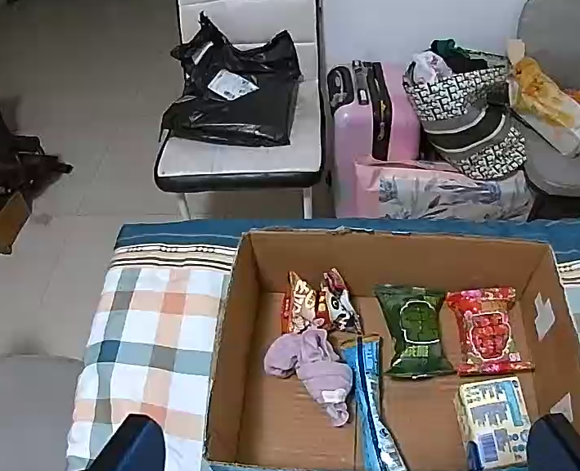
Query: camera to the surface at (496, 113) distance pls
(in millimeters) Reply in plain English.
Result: In this image, the depth of the surface at (496, 113) is roughly 1240 millimeters.
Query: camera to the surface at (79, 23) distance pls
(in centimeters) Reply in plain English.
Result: Along the camera's viewing axis, the surface at (79, 23) is 301.0 centimeters out.
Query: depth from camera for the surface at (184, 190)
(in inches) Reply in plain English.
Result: From the viewpoint of this photo, the surface at (184, 190) is 50.0 inches away.
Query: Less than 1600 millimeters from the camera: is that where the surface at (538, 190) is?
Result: yes
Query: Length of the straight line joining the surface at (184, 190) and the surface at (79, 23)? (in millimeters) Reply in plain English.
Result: The distance of the surface at (184, 190) from the surface at (79, 23) is about 2498 millimeters.
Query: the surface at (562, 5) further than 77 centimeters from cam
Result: yes
